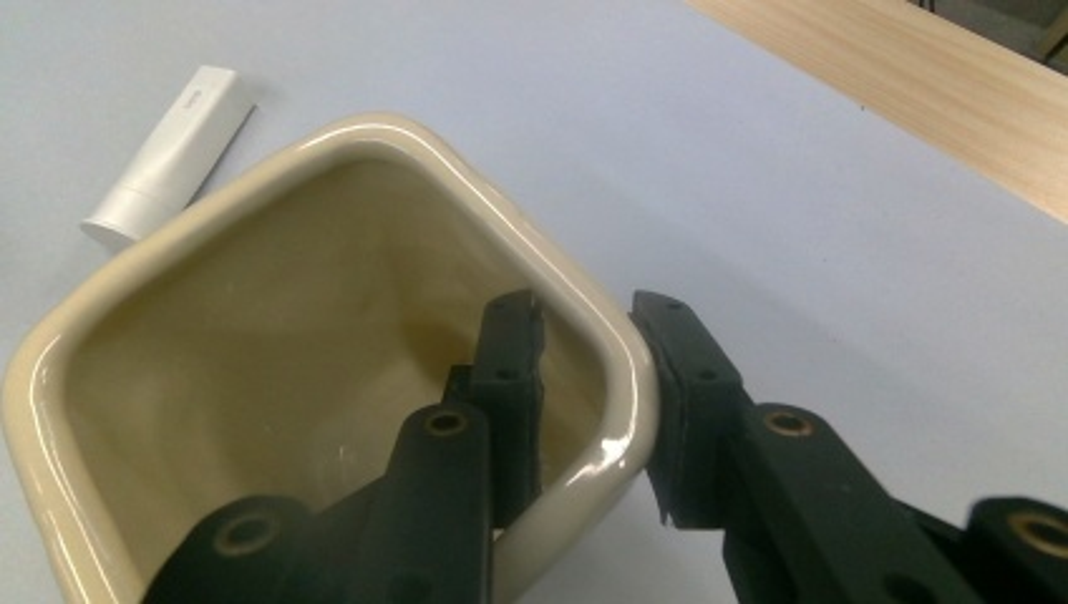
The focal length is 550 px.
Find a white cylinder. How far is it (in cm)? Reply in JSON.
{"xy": [170, 144], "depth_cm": 21.7}
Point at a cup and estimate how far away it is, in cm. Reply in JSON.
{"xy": [379, 132], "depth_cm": 10.6}
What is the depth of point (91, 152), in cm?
24.7
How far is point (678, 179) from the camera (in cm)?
22.0
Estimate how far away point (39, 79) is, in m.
0.27
